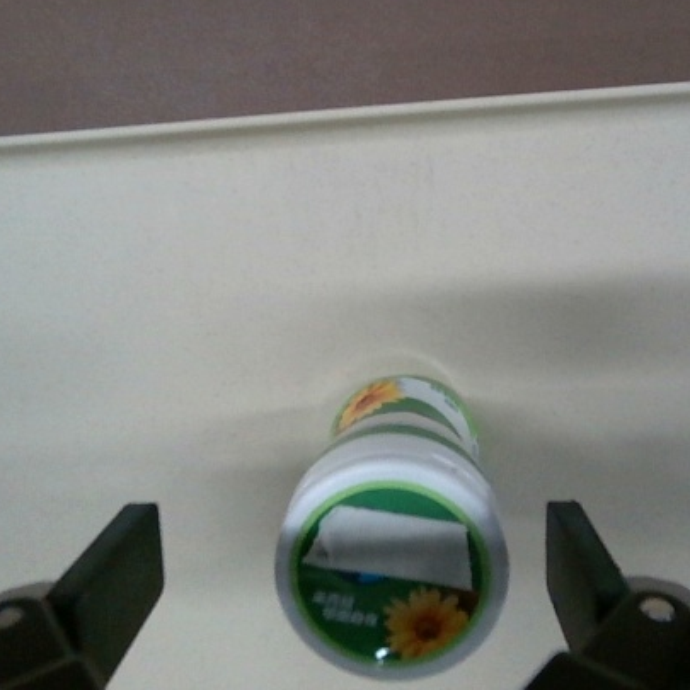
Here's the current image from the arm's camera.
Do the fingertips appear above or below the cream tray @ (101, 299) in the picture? below
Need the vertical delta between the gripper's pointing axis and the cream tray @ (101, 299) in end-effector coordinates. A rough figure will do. up 0.04 metres
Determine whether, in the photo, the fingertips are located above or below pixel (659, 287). below
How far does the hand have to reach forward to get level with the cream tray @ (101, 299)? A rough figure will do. 0.08 metres
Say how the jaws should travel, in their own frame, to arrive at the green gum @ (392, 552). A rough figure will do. right 0.01 metres / down 0.01 metres / back 0.01 metres
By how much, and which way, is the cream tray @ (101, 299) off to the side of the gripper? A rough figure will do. left 0.10 metres
